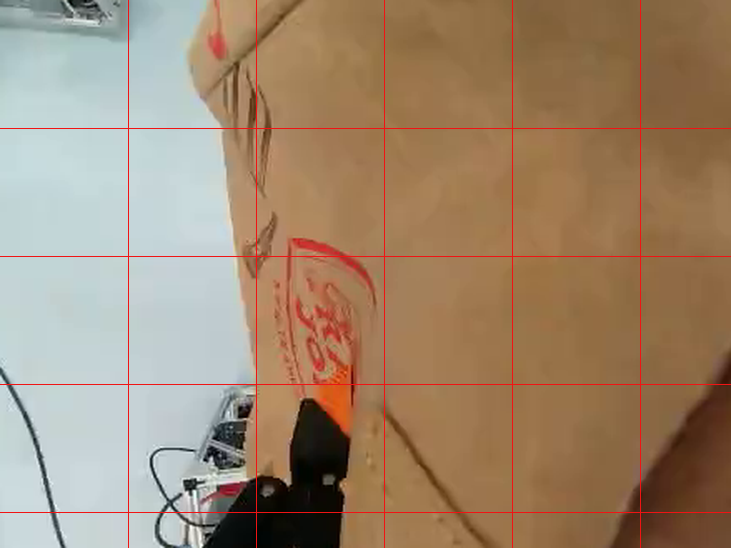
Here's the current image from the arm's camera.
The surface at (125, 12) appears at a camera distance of 1136 mm.
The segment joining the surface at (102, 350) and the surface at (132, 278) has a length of 236 mm.
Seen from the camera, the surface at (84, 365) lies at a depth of 1143 mm.
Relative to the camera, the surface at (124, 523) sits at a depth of 1180 mm.
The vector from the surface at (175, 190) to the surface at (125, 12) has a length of 477 mm.
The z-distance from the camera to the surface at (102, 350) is 1151 mm.
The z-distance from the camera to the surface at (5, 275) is 1097 mm.
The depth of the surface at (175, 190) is 1175 mm.
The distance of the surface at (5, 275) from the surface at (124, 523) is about 841 mm.
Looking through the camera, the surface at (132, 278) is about 1160 mm away.
